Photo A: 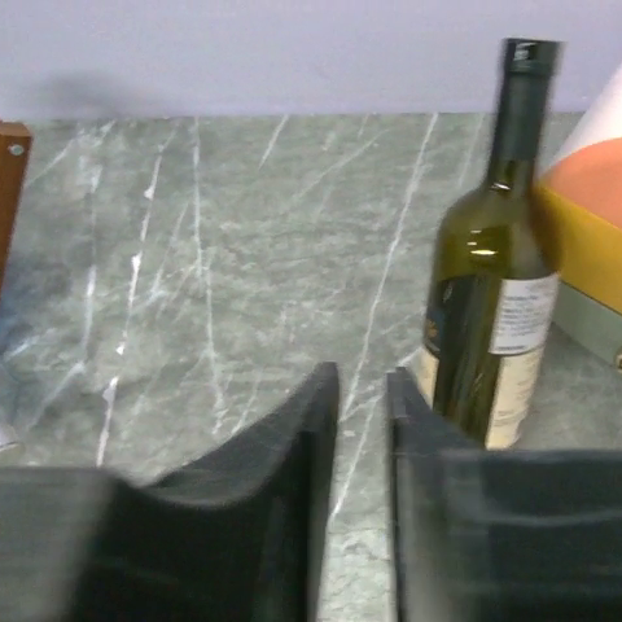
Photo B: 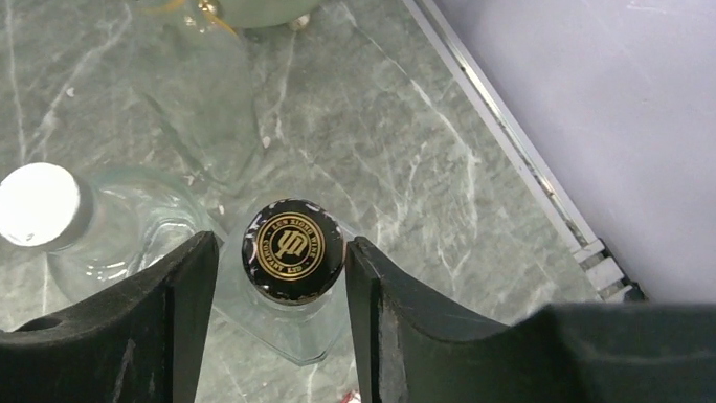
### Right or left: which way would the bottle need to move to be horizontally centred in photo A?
Left.

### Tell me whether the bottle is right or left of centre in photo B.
Left.

